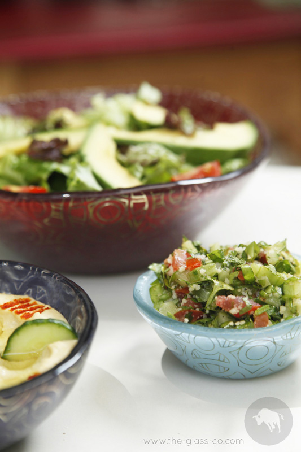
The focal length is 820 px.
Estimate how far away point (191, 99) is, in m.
0.638
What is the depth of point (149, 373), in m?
0.385
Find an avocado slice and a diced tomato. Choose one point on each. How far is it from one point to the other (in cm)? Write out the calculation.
Avocado slice: at (198, 142), depth: about 54.1 cm
Diced tomato: at (200, 172), depth: about 49.6 cm
Difference across the image: about 2.3 cm
Depth difference = 54.1 - 49.6 = 4.5 cm
Total distance = sqrt(difference across the image^2 + depth difference^2) = sqrt(2.3^2 + 4.5^2) = 5.1 cm
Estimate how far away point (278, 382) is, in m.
0.373
